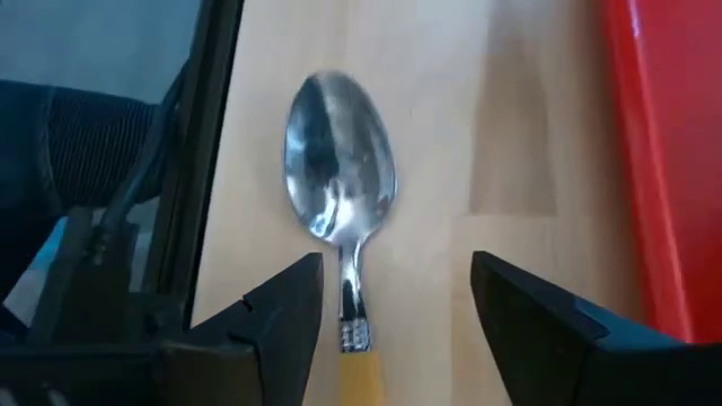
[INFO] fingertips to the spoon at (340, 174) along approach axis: 3 cm.
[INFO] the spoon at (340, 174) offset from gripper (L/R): Left by 2 cm.
